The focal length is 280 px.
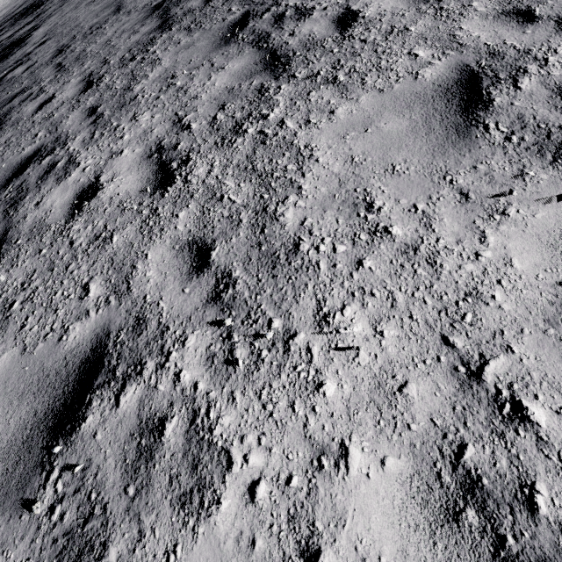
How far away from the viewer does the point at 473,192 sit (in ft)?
6.88

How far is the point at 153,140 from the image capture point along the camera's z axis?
3.58 meters

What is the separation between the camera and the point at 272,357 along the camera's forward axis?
6.06 feet

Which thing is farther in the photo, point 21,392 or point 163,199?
point 163,199

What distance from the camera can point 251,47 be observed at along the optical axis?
4148mm

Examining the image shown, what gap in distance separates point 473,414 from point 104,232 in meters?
3.39

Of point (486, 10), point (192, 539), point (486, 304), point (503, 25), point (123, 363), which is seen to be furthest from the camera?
point (486, 10)

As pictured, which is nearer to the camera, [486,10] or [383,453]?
[383,453]

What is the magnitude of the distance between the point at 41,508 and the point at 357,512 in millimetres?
1899

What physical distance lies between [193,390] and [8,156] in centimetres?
550

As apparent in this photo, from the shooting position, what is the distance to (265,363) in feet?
6.03

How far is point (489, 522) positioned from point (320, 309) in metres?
1.32

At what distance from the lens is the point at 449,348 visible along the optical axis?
1.67m

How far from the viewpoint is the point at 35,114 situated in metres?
5.36

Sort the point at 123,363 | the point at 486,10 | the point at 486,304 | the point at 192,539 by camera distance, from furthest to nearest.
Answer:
the point at 486,10, the point at 123,363, the point at 486,304, the point at 192,539

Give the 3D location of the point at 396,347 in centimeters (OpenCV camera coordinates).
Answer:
(71, 41, 173)

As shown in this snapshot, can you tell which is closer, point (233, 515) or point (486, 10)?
point (233, 515)

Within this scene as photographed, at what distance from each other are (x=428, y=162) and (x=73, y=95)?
6.48 meters

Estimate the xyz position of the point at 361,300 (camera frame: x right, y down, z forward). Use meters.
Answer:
(0.55, 0.13, 1.91)

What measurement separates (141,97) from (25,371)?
411cm

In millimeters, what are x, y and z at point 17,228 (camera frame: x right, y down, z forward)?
(-3145, -623, 3350)

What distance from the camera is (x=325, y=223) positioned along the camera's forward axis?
2.26 metres

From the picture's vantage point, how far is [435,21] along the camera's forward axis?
10.7ft
